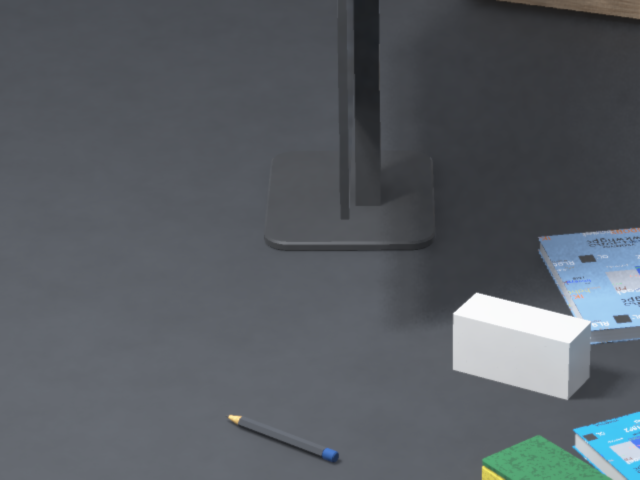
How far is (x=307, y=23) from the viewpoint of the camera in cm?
303.5

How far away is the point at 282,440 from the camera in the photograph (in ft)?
7.076

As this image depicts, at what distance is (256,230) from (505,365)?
390 millimetres

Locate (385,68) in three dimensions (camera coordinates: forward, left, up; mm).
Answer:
(2905, -75, 197)

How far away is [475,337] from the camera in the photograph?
7.367 feet

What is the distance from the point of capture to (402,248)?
2.484 m

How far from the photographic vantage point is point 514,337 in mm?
2223

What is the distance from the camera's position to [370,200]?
8.378 feet

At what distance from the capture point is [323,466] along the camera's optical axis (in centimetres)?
212.8

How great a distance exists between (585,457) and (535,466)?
0.073 metres

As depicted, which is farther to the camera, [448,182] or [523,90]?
[523,90]

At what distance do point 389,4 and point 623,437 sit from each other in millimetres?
1074

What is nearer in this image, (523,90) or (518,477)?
(518,477)

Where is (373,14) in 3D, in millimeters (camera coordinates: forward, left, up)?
(2464, -52, 220)

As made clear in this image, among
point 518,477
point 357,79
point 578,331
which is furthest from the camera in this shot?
point 357,79

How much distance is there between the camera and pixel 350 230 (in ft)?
8.225

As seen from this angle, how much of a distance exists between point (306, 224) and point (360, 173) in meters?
0.077
